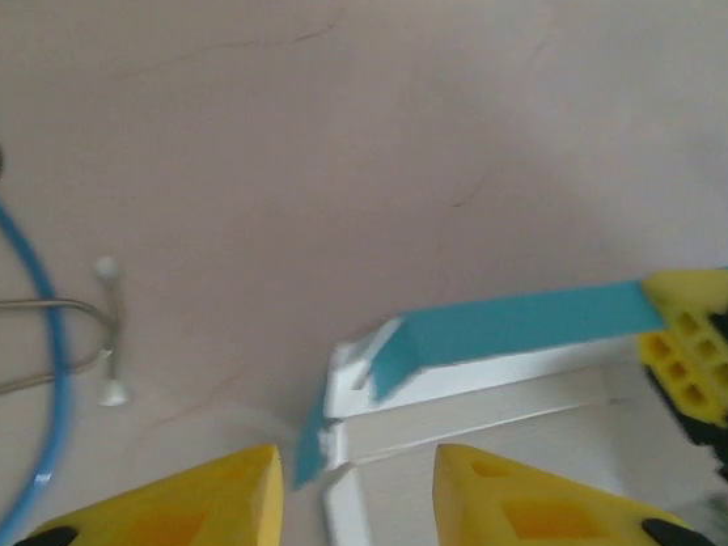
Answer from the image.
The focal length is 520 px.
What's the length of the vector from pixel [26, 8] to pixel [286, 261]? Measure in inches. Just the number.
9.3
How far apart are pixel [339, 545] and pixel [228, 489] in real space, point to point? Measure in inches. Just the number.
9.6
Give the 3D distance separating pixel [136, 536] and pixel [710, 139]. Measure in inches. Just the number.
22.2
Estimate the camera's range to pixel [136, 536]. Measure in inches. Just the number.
2.6
